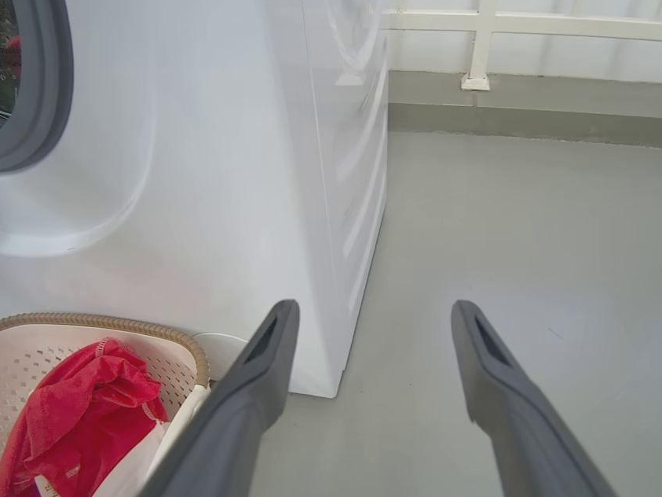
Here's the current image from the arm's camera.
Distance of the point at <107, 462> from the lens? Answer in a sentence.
From the lens, the point at <107, 462> is about 38.3 cm away.
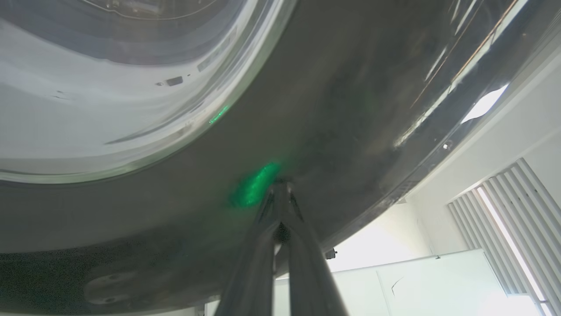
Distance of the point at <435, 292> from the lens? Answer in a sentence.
From the lens, the point at <435, 292> is about 113.5 cm away.
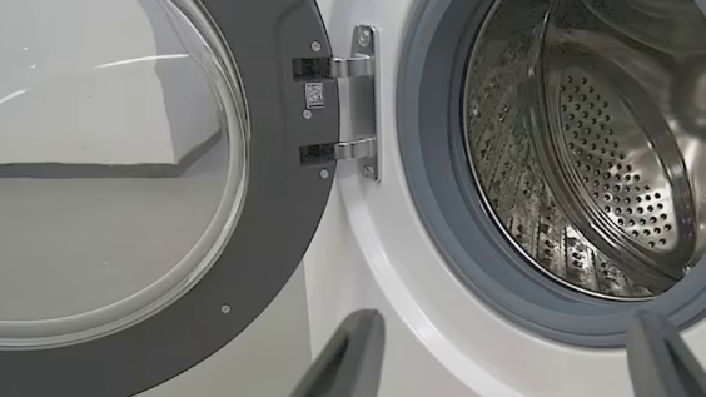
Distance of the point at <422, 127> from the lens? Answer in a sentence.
From the lens, the point at <422, 127> is about 53.9 cm away.
